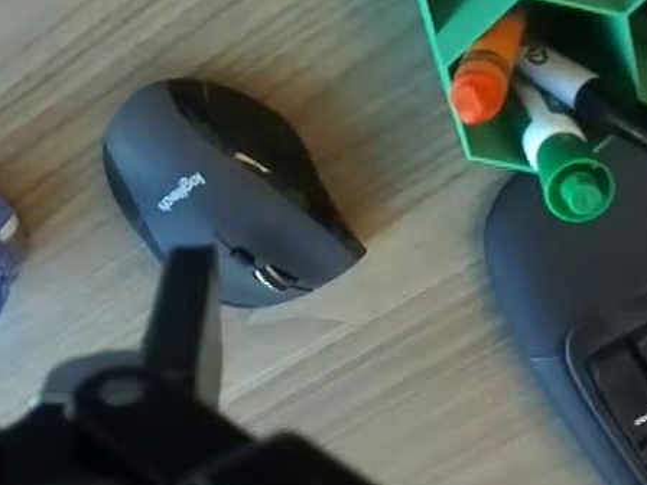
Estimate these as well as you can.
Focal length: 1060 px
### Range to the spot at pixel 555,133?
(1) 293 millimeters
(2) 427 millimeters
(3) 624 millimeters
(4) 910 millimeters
1

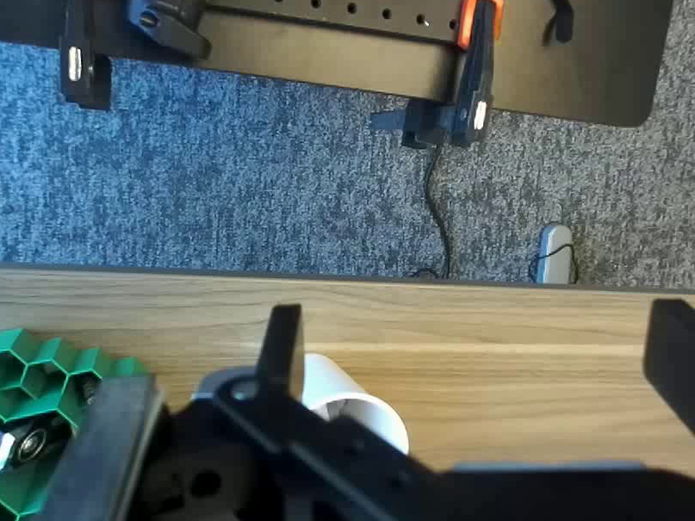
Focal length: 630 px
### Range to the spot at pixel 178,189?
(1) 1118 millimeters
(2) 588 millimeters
1

